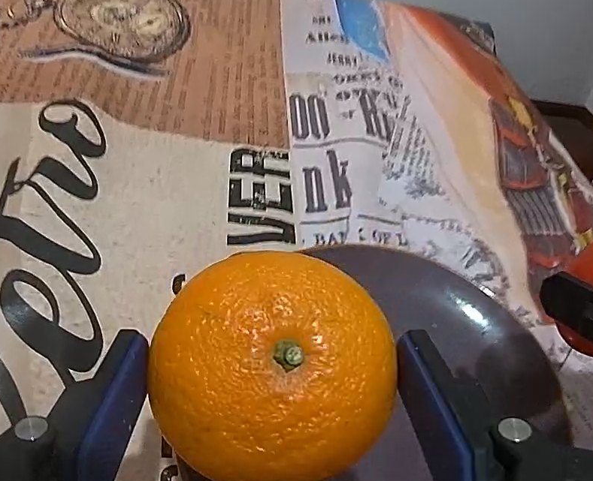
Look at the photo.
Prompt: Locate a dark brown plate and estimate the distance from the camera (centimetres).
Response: (515, 358), 22.9 centimetres

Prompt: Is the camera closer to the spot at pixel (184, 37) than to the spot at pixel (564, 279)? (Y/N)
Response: N

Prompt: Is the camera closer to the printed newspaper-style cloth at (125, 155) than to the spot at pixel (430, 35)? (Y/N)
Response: Y

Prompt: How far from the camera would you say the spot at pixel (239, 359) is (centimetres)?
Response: about 10.1 centimetres

